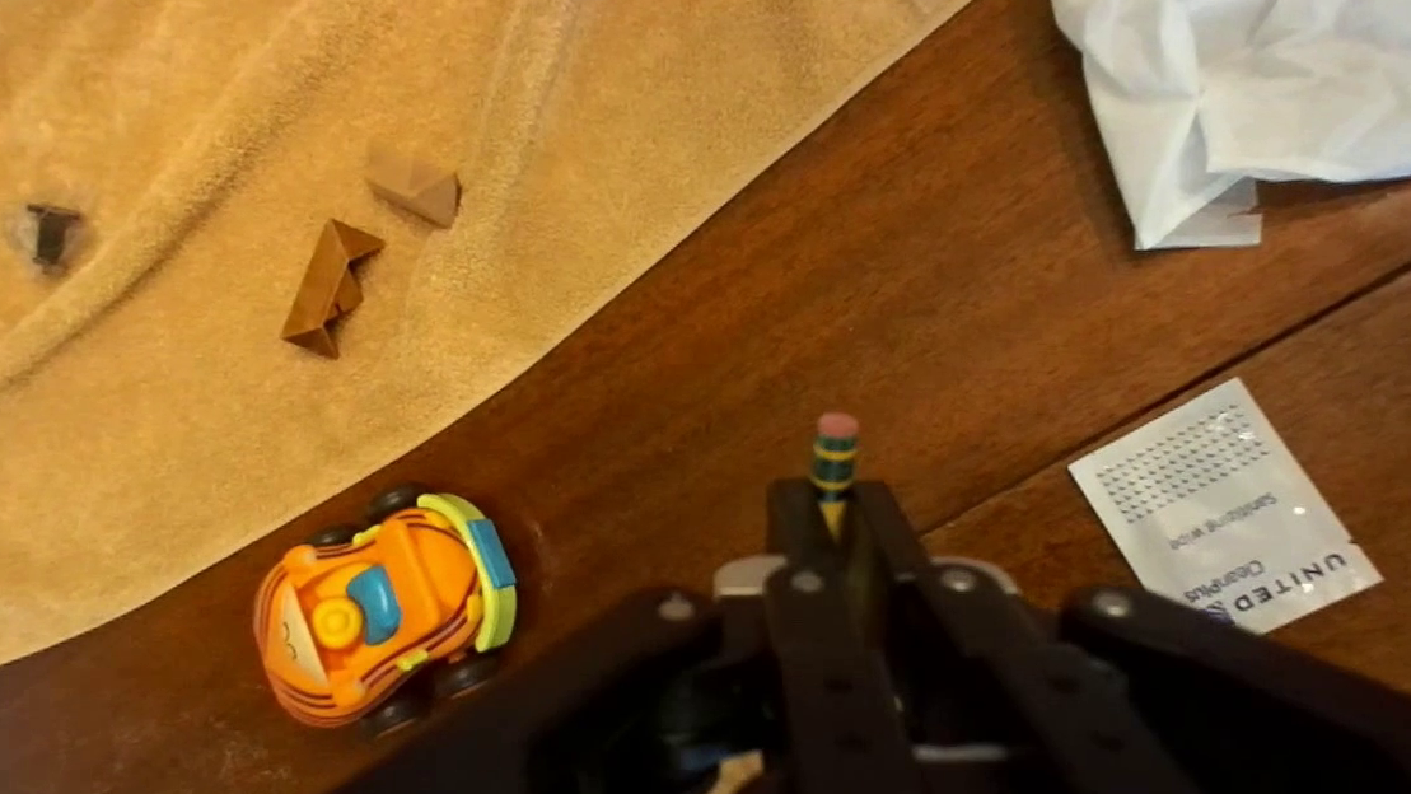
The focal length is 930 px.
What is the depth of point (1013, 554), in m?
0.351
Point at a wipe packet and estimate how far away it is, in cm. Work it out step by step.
Position in the image: (1225, 510)
Endpoints: (1155, 418), (1289, 622)
Span in pixels = √((1289 − 1155)² + (622 − 418)²) = 244 px
True span ≈ 8.0 cm
Depth = focal length × true span ÷ span in pixels = 930 × 8.0 ÷ 244 = 30.5 cm
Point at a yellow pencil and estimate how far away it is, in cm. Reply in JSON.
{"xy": [832, 465], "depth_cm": 16.5}
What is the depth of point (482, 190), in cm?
42.1
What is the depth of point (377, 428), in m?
0.453
